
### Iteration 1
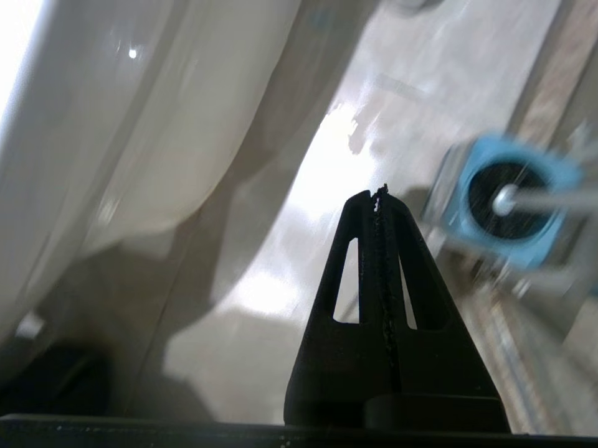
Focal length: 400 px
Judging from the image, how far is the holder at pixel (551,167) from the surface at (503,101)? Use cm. About 19.1 centimetres, straight-line.
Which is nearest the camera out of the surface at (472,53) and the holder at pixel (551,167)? Closer: the holder at pixel (551,167)
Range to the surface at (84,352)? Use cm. Somewhere near 59.4 centimetres.

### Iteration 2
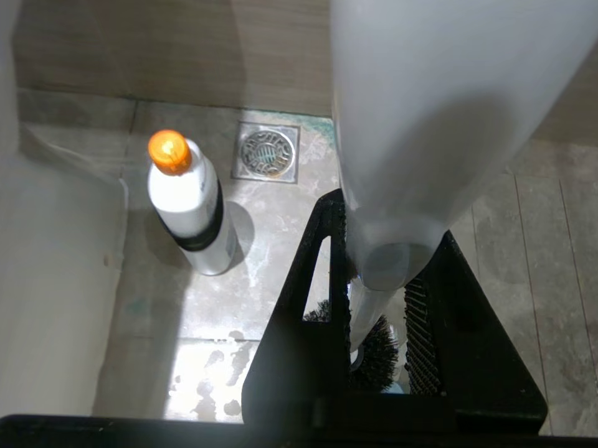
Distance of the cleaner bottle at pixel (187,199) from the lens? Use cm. 36.4 centimetres from the camera.
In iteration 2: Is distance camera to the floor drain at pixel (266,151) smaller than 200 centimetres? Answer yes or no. Yes.
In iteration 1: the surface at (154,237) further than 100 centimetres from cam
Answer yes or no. No.
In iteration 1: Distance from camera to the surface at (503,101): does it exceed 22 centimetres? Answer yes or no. Yes.
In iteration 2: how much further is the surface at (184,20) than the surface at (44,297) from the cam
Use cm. Looks like 11.9 centimetres.
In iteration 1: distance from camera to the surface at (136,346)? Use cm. I'd say 59.5 centimetres.
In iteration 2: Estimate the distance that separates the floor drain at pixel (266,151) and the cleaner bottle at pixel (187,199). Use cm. Somewhere around 31.0 centimetres.
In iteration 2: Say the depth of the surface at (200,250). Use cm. 45.4 centimetres from the camera.
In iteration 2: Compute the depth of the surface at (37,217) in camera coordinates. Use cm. 38.9 centimetres or so.
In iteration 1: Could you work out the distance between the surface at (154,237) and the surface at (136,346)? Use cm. I get 16.0 centimetres.
